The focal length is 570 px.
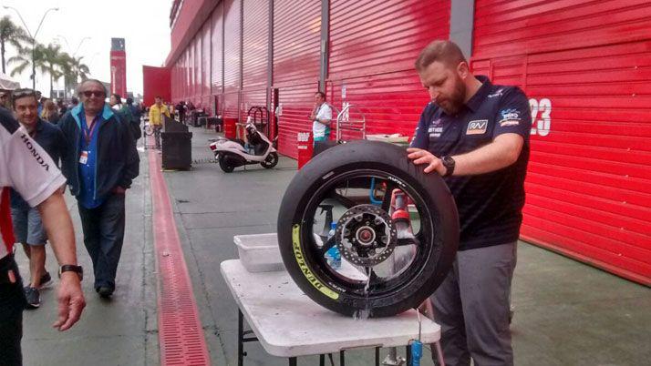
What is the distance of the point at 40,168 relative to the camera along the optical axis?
6.69ft

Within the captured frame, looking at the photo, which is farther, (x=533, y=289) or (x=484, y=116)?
(x=533, y=289)

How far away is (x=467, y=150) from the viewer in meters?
2.57

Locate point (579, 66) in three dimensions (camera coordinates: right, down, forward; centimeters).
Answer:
(270, -125, 611)

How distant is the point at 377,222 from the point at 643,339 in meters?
2.87

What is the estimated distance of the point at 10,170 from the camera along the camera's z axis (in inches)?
77.5

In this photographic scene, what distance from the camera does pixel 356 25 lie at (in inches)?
480

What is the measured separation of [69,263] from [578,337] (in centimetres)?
350

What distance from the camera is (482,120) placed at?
2516 millimetres

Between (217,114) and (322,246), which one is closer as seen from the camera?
(322,246)

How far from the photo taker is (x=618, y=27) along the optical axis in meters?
5.61

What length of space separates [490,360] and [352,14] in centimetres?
1094

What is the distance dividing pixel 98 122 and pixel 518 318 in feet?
12.4

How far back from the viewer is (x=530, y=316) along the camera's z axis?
4.48 metres

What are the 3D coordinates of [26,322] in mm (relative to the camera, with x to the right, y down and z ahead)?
(-2260, 1059, 4344)

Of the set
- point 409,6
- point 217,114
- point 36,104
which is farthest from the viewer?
point 217,114

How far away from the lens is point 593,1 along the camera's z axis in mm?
5934

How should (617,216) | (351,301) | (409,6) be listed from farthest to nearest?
1. (409,6)
2. (617,216)
3. (351,301)

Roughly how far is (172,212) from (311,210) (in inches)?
271

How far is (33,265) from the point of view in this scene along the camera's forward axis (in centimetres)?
489

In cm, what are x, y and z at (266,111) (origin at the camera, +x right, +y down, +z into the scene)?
(-204, -248, 1989)

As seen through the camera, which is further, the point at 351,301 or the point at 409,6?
the point at 409,6

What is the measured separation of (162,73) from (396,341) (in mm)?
58365
